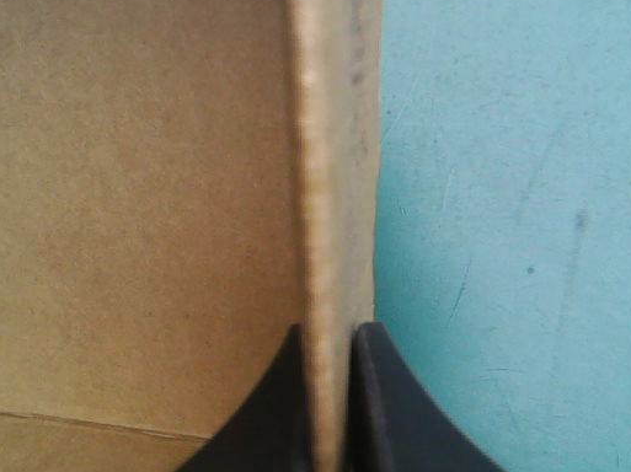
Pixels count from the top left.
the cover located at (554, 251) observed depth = 12.8in.
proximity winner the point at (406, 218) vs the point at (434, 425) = The point at (434, 425).
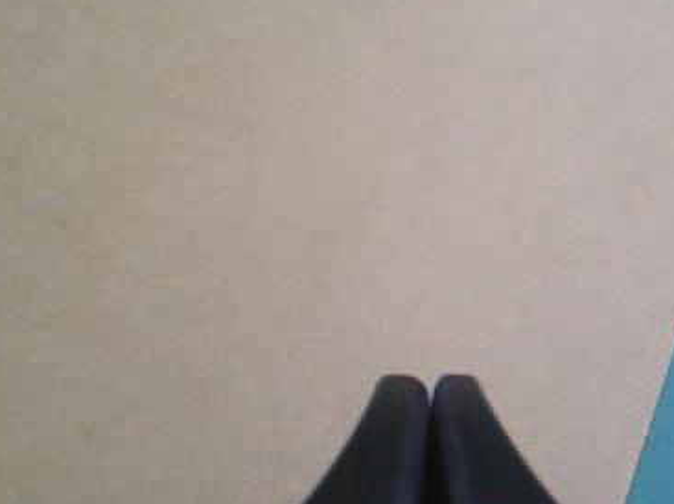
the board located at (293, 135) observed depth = 12.0in.
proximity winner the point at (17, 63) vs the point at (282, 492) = The point at (282, 492).
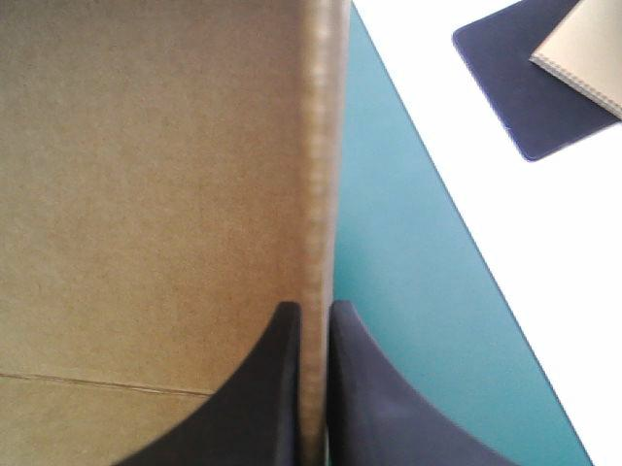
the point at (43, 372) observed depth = 8.1in.
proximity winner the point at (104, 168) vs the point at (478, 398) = The point at (104, 168).
